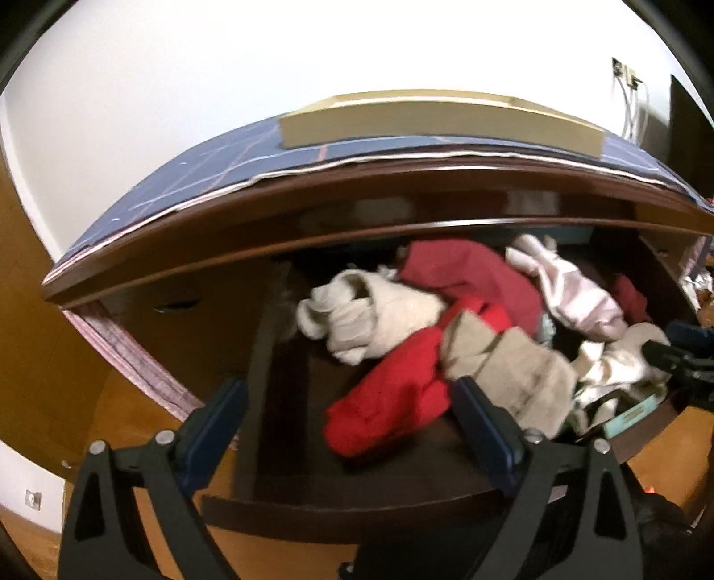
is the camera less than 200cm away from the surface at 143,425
yes
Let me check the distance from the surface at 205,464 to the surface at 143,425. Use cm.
Looks like 122.4cm.
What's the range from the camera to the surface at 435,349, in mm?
Close to 169mm.
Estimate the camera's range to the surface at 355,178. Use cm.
Estimated at 13.7cm.
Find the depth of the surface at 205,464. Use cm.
Roughly 6.5cm.
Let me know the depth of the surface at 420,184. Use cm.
Roughly 13.8cm from the viewpoint.
